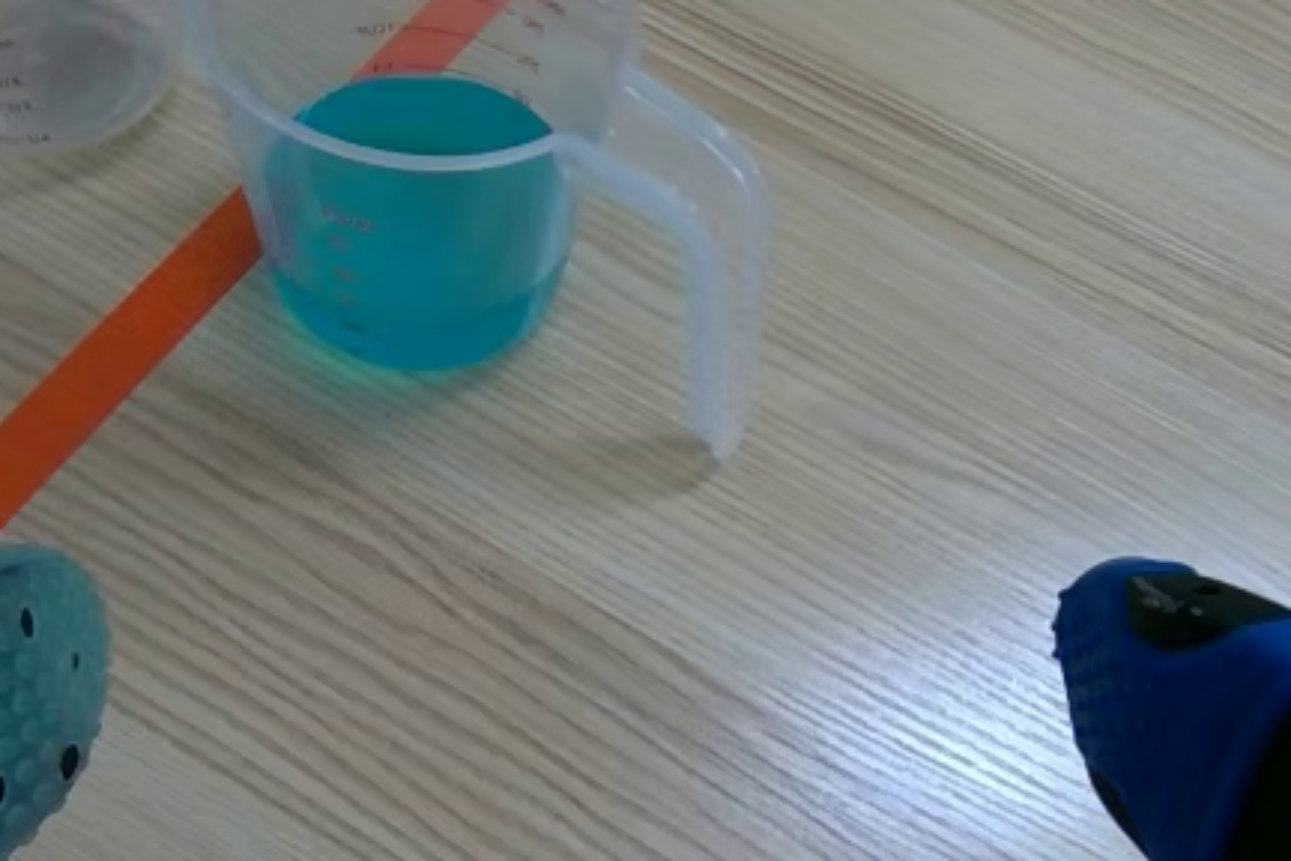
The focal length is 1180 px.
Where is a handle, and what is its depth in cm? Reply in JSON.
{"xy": [667, 159], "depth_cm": 25.1}
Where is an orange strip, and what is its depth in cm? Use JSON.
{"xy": [46, 429], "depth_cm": 29.2}
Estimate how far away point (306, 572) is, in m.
0.29
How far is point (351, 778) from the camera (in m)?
0.27
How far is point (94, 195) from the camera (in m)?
0.32
